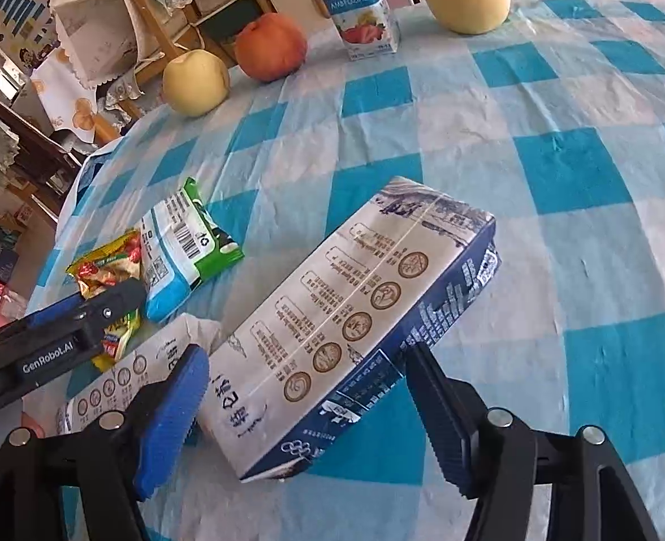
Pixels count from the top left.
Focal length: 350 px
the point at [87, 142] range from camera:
113.0 cm.
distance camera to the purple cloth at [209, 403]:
Not in view.
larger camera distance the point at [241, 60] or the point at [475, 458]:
The point at [241, 60].
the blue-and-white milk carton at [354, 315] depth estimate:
12.1 cm.
